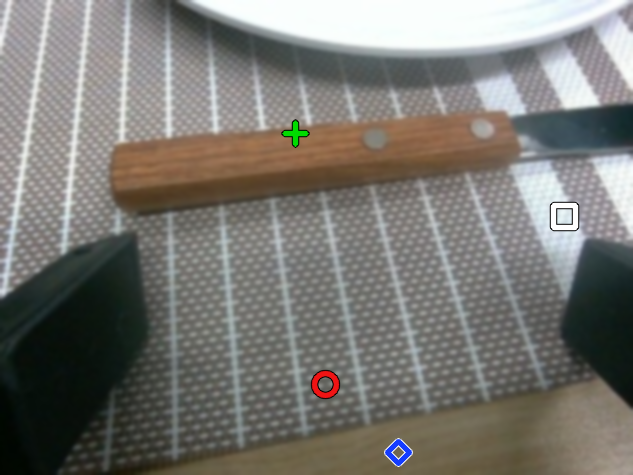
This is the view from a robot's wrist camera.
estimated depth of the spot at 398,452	8.3 centimetres
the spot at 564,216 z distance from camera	10.6 centimetres
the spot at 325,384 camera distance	8.8 centimetres
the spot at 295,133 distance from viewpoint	10.0 centimetres
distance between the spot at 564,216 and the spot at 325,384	7.2 centimetres
